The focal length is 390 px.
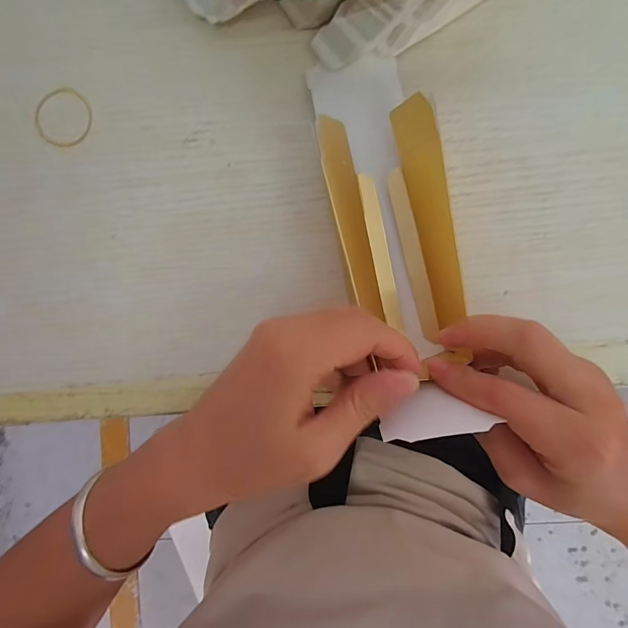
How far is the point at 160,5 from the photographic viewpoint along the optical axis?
9.07 inches

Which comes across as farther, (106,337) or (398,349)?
(106,337)

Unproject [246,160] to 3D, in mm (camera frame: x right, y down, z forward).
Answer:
(-40, -92, 231)

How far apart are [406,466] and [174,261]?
26.1cm

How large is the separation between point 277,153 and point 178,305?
0.352ft

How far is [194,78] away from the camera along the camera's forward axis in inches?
9.16

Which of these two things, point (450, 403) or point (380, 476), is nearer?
point (450, 403)

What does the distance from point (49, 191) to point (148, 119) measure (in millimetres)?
73

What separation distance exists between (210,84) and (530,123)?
7.43 inches

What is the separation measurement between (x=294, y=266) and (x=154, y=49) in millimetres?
157

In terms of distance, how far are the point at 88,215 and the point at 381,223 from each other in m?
0.175

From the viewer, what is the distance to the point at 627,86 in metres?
0.217

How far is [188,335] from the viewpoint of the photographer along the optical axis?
0.760ft

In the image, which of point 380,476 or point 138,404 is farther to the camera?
point 380,476

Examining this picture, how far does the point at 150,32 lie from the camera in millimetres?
234

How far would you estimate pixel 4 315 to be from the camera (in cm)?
23.7

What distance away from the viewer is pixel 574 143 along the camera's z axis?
0.220m

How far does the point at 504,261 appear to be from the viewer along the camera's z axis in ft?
0.732

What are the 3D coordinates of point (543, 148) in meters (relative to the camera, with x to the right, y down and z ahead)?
(0.131, -0.095, 0.221)

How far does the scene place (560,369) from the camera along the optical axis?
0.155 m

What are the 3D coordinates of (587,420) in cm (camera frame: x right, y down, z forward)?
(10.7, 4.2, 15.1)

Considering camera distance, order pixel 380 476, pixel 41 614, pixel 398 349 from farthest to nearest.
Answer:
pixel 380 476, pixel 41 614, pixel 398 349

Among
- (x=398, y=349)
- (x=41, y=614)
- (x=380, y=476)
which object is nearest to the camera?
(x=398, y=349)
